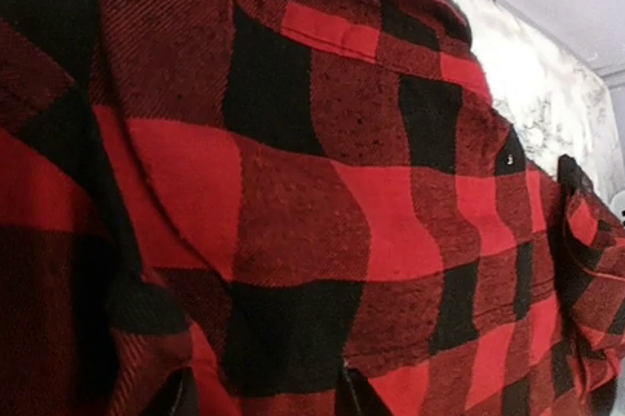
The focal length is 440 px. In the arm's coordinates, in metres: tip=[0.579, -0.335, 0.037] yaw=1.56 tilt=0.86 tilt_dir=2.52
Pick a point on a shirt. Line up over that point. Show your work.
Shirt: pixel (235, 220)
Going straight down, the gripper lands at: (236, 378)
Offset right in the picture: about -0.008 m
Offset up in the picture: about 0.041 m
Picture right, in the arm's axes = (cos(yaw), sin(yaw)) = (cos(1.56), sin(1.56)) = (0.011, 1.000)
Picture up, in the arm's axes = (-sin(yaw), cos(yaw)) = (-1.000, 0.011)
Move = offset right * picture right + offset up * picture up = -0.008 * (0.011, 1.000) + 0.041 * (-1.000, 0.011) = (-0.041, -0.008) m
New position = tip + move = (0.579, -0.335) + (-0.041, -0.008) = (0.538, -0.343) m
Length of the move = sqrt((-0.041)^2 + (-0.008)^2) = 0.042 m
Lined up before moving (within 0.02 m)? 0.042 >= 0.02, so no
